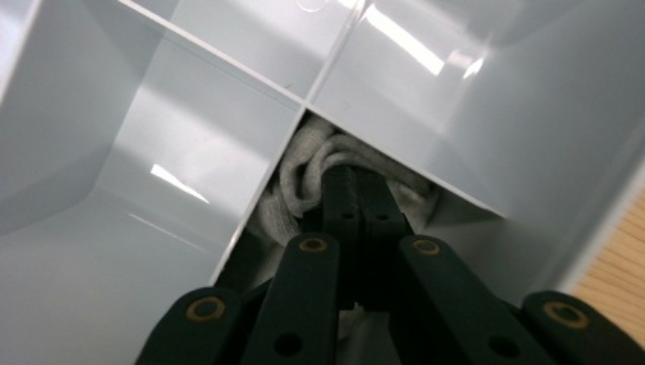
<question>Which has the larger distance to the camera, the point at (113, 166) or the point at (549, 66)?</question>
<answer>The point at (113, 166).</answer>
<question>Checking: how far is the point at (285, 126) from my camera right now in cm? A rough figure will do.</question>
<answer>Approximately 13 cm.</answer>
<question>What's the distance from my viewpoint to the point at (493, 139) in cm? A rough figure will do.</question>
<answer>Approximately 11 cm.</answer>
